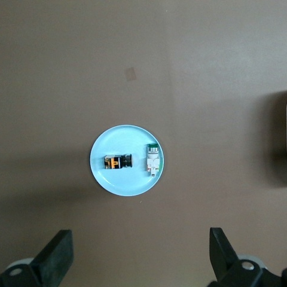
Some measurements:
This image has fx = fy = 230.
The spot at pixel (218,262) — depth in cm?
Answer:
12.6 cm
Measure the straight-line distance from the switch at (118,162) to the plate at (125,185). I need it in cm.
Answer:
7.9 cm
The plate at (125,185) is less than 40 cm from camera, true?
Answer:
Nope
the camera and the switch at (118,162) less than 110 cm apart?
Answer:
Yep
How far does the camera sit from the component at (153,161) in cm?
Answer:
56.8 cm
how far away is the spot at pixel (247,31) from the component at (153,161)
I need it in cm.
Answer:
38.8 cm
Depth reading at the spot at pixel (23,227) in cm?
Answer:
64.3 cm
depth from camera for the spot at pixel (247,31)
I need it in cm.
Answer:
54.3 cm
